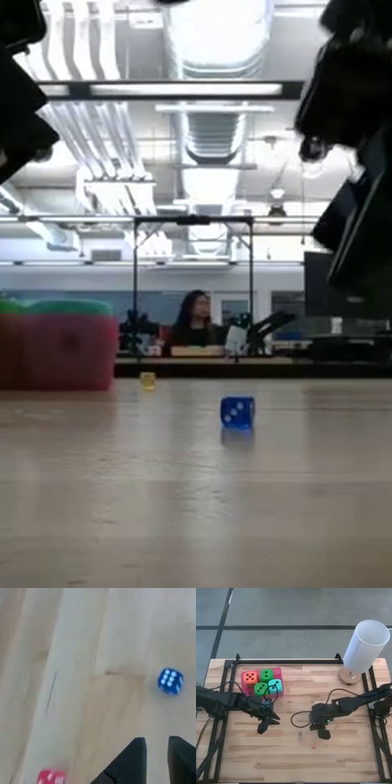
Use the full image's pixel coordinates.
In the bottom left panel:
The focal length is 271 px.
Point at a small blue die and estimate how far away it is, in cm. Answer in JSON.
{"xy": [170, 680], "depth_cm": 18.0}
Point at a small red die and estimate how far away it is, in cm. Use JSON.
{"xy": [50, 779], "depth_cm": 18.7}
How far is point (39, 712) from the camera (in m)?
0.218
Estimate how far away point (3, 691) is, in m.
0.236
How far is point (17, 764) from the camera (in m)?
0.210
